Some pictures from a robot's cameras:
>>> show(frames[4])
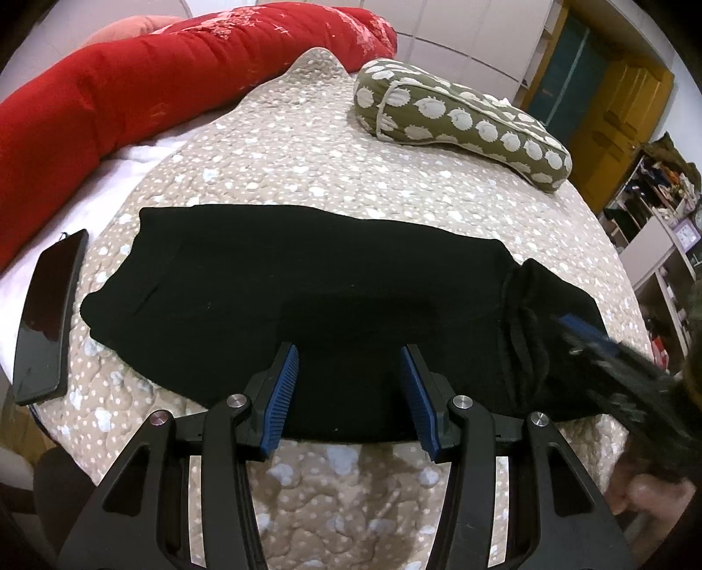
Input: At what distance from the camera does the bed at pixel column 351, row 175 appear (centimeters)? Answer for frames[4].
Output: 26.7
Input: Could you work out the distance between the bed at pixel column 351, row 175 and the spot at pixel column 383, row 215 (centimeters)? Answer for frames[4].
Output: 6.9
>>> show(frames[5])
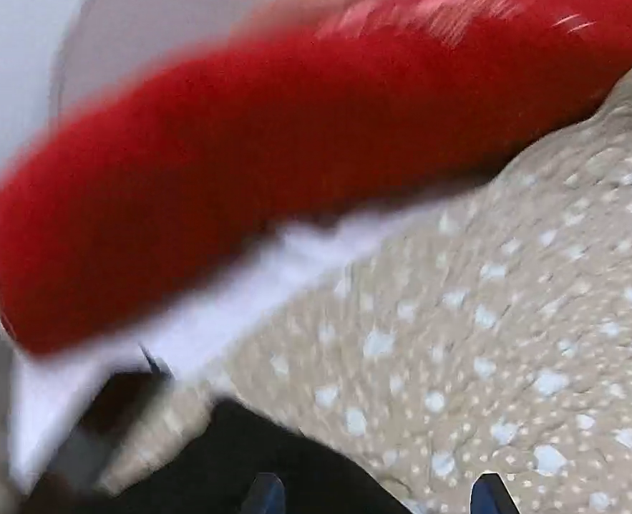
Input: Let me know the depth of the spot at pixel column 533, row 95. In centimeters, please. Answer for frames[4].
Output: 174.8
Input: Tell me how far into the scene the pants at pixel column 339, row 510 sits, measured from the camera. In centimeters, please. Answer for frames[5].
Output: 15.2
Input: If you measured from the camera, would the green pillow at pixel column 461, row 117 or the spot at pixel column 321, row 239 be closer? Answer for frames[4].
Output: spot at pixel column 321, row 239
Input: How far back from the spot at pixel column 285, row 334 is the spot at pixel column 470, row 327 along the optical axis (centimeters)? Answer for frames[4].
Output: 2.6
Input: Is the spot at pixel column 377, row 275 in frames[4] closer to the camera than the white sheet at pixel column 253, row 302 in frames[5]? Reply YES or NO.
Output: YES
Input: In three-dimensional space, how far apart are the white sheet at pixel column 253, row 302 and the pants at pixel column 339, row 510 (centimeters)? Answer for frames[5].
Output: 18.5
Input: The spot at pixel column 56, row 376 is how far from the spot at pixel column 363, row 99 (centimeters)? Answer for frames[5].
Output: 32.3
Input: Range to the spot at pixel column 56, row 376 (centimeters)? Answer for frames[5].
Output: 31.4
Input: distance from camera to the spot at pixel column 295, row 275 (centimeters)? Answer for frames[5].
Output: 32.7
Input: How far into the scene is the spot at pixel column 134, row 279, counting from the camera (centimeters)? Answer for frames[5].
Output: 33.3
